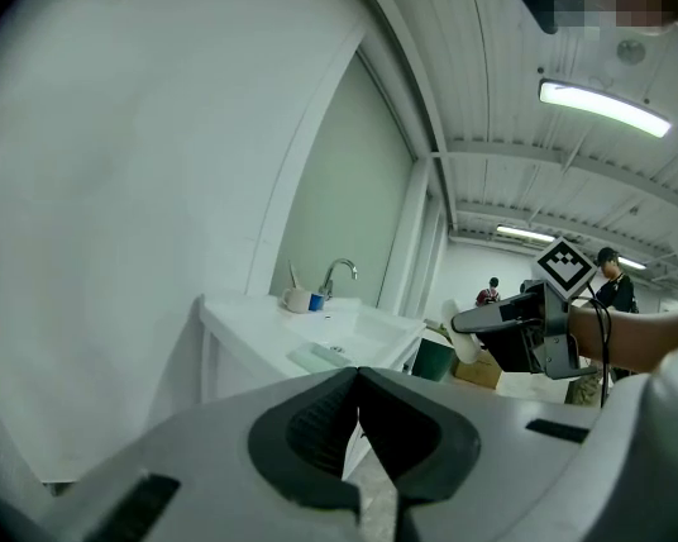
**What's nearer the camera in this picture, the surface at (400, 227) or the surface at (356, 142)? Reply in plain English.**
Between the surface at (400, 227) and the surface at (356, 142), the lens is nearest to the surface at (356, 142).

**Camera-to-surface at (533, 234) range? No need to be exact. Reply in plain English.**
The camera is separated from the surface at (533, 234) by 294 cm.

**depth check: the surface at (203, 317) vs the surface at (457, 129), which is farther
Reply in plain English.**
Checking the surface at (203, 317) against the surface at (457, 129), the farther from the camera turns out to be the surface at (457, 129).

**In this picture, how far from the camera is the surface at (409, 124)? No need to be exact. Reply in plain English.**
The surface at (409, 124) has a depth from the camera of 166 cm.

